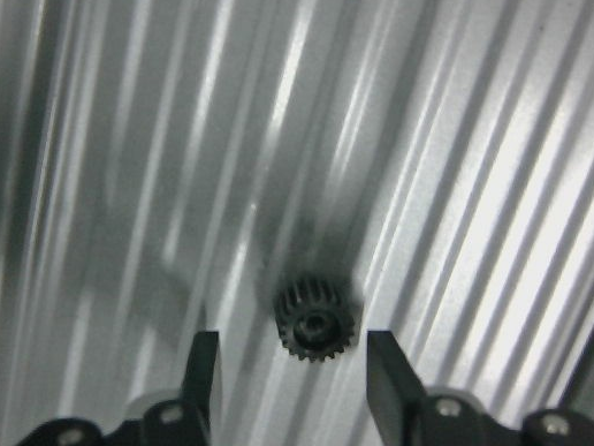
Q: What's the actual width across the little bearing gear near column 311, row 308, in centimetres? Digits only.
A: 2.0
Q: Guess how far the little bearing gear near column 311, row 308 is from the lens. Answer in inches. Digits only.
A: 5.7
